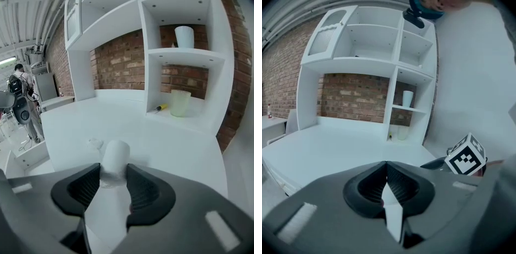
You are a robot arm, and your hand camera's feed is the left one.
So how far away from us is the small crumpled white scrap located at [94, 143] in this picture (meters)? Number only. 0.206
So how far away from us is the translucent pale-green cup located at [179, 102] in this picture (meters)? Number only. 0.293
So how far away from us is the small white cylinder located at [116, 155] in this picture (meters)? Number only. 0.112
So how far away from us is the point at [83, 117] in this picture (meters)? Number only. 0.354
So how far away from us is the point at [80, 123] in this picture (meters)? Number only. 0.302
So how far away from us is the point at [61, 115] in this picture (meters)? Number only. 0.394
